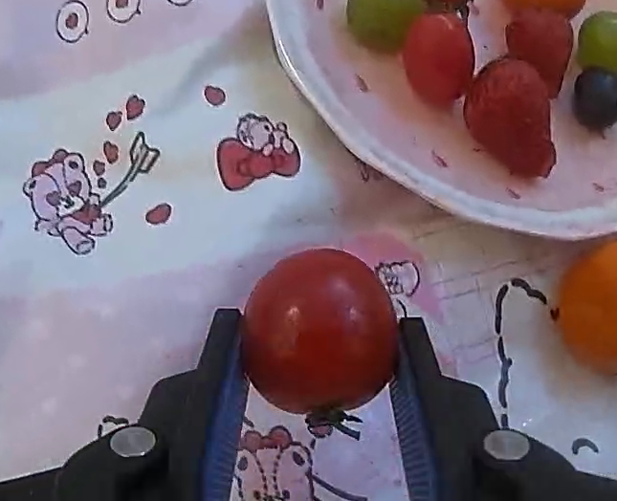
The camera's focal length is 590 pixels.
### the point at [99, 5] further than 10 inches from cam
nope

### Quick one: depth of the point at [139, 92] in inches? Round it. Reply in plain English.
The camera is 8 inches from the point at [139, 92].

### Which one is deeper in the image, the point at [308, 480] or the point at [491, 148]? Reply in plain English.
Farther: the point at [491, 148]

### the depth at the point at [102, 362] in inches? Round it. Reply in plain English.
Its depth is about 6 inches.

